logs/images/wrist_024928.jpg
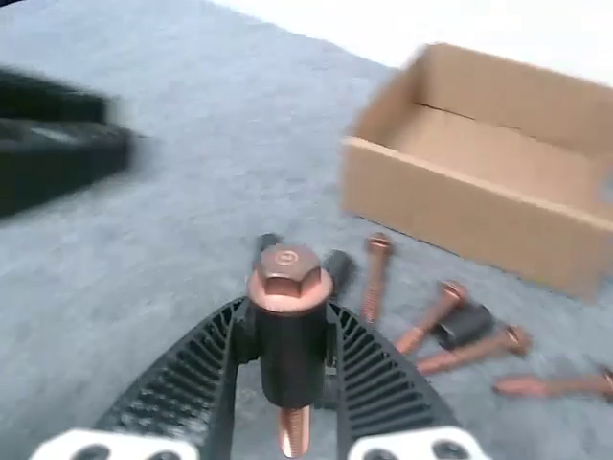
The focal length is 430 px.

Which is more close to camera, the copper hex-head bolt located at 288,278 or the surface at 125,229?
The copper hex-head bolt located at 288,278
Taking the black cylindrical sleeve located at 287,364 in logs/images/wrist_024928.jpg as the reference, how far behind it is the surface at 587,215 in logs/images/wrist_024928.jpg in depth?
14 cm
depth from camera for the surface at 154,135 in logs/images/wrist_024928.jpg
39 cm
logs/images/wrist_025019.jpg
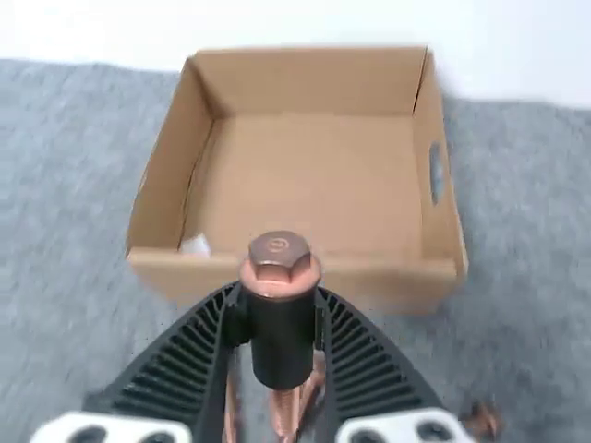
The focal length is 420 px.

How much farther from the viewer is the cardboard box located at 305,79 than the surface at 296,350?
21 cm
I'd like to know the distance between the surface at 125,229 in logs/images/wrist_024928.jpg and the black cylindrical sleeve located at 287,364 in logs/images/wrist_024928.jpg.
24 cm
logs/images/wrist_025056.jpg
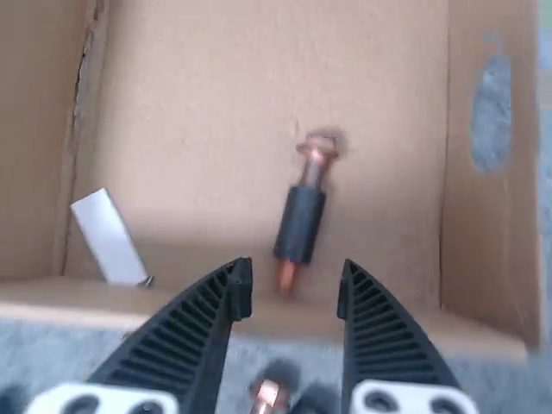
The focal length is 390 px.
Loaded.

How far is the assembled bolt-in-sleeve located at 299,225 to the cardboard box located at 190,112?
8 cm
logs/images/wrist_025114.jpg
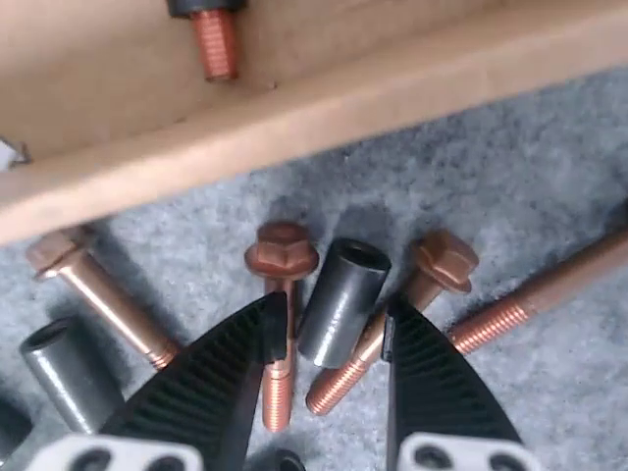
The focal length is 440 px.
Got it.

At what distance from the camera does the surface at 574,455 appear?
16 cm
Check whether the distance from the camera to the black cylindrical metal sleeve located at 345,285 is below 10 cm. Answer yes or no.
No
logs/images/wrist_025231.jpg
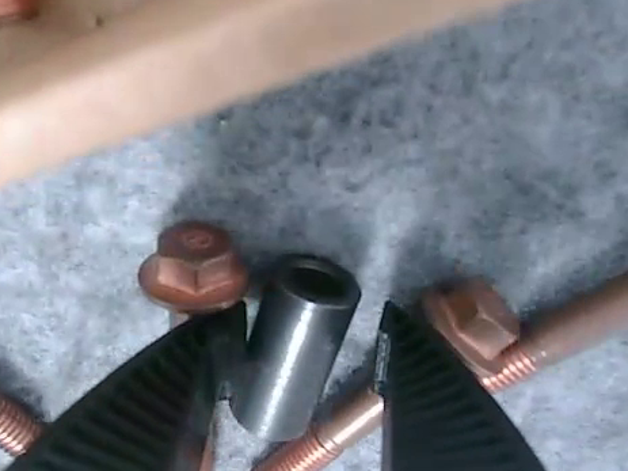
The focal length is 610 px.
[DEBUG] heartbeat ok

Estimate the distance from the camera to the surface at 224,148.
11 cm
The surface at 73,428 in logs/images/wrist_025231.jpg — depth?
9 cm
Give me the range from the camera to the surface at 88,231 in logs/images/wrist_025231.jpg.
12 cm
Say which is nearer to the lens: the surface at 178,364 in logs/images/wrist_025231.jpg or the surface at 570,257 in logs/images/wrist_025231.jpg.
The surface at 178,364 in logs/images/wrist_025231.jpg
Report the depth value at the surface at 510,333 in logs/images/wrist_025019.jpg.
27 cm
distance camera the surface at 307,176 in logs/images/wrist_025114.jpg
12 cm
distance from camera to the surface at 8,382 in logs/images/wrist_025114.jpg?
15 cm
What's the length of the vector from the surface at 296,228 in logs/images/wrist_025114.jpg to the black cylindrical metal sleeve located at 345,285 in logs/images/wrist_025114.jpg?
2 cm
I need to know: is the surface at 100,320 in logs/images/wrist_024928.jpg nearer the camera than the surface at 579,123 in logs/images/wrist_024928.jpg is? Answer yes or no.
Yes
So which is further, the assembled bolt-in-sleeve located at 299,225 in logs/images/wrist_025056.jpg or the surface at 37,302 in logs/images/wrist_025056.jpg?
The assembled bolt-in-sleeve located at 299,225 in logs/images/wrist_025056.jpg
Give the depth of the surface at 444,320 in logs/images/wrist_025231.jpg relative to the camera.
12 cm
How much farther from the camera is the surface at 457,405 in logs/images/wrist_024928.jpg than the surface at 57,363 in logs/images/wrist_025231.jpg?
12 cm
